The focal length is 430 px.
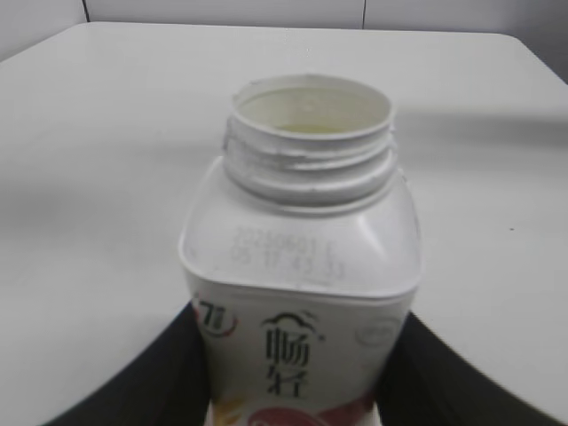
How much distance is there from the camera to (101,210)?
0.871 ft

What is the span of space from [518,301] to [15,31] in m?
0.573

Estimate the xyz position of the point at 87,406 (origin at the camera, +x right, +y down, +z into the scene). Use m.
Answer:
(-0.032, 0.033, 0.071)

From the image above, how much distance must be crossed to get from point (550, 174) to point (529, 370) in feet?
0.580

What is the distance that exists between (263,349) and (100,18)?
0.671 metres

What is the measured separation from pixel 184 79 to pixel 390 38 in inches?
11.33

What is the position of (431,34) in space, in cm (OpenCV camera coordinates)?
(19.7, -22.7, 59.7)

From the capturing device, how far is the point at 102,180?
0.292m

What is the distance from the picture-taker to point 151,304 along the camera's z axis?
0.206m

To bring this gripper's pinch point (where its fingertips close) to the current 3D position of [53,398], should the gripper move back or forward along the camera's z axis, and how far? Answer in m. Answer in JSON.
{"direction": "forward", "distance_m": 0.046}

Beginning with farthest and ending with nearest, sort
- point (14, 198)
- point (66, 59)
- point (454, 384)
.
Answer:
point (66, 59)
point (14, 198)
point (454, 384)

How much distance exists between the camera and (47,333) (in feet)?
0.627

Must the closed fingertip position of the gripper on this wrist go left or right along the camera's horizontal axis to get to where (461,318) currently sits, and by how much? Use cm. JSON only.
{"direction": "right", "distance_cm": 7.7}

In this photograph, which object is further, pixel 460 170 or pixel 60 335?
pixel 460 170

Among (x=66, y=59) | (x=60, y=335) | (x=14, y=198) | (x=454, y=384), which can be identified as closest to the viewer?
(x=454, y=384)

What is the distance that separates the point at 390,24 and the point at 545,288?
0.493 metres

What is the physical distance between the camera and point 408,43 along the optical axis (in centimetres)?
55.8

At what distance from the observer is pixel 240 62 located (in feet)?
1.614

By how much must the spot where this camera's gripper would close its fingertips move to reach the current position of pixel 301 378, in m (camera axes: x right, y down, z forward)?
(0.001, 0.003, -0.032)

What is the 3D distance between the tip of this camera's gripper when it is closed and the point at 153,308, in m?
0.107

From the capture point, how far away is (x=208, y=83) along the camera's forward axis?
0.438 m

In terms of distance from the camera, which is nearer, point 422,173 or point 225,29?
point 422,173

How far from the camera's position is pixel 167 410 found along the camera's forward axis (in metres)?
0.075

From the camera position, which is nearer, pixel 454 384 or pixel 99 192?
pixel 454 384

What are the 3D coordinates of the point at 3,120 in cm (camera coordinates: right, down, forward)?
(-23.3, -6.6, 36.0)

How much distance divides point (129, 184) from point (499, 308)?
22.9 centimetres

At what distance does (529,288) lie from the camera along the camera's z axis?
217 mm
